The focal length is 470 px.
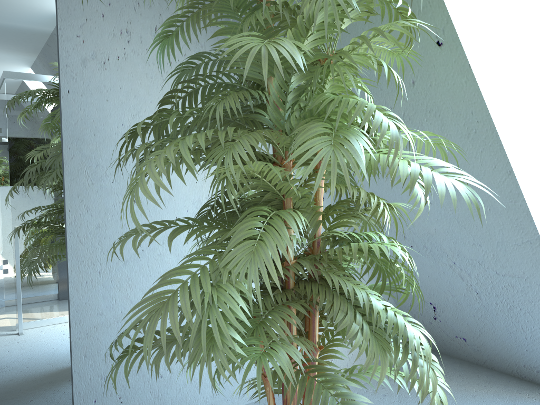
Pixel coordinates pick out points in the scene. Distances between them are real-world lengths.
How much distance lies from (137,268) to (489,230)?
157 cm

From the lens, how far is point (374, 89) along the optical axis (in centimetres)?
197

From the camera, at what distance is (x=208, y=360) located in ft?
2.87

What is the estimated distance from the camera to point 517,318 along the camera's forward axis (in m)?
2.32

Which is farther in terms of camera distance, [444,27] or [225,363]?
[444,27]

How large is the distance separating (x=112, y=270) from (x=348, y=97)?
57.3 inches

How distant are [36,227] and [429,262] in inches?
75.4

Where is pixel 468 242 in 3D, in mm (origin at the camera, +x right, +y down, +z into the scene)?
(931, 187, 2199)

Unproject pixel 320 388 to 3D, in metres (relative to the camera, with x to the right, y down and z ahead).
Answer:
(0.12, 0.43, 1.08)

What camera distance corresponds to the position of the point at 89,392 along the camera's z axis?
1.99 m

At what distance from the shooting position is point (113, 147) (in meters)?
2.03

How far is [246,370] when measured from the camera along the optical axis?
0.95 meters

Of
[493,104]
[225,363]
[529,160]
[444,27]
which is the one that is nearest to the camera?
[225,363]

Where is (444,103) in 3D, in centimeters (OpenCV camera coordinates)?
(66, -38, 178)

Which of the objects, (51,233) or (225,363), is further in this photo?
(51,233)

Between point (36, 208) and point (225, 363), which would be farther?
point (36, 208)

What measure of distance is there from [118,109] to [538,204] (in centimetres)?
179

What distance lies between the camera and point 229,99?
1.09m

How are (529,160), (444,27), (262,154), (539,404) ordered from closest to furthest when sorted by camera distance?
(262,154)
(444,27)
(529,160)
(539,404)

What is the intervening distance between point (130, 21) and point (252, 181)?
136cm

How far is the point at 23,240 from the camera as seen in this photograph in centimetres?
186

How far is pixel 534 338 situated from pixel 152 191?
6.58 feet

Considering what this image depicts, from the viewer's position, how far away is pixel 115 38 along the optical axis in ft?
6.67
